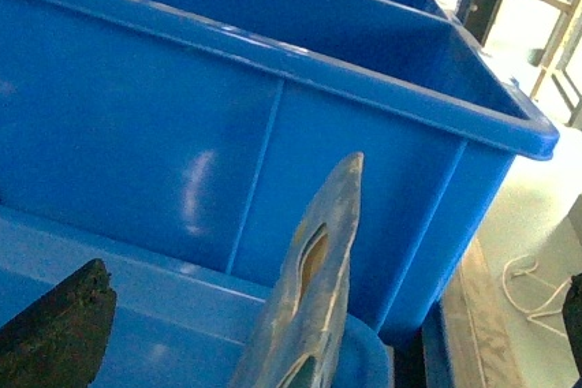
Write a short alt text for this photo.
A thin, greyish object with a slot in it stands upright in front of blue plastic bins, with dark gripper fingers at the sides.
With depth held fixed, what translation aligns the gripper with the edge-on bag seen at (301, 350)? In cm, please. Use a full sentence.
The sideways and vertical offset from the gripper's axis to the edge-on bag seen at (301, 350) is 1cm to the left and 3cm down.
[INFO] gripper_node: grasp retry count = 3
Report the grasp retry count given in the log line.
3 retries
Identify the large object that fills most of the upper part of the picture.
It is a blue plastic bin with a thick rim.
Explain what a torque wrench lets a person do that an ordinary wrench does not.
It lets a person tighten a bolt or nut to a specific torque.
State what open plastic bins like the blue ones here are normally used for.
Storing and carrying items
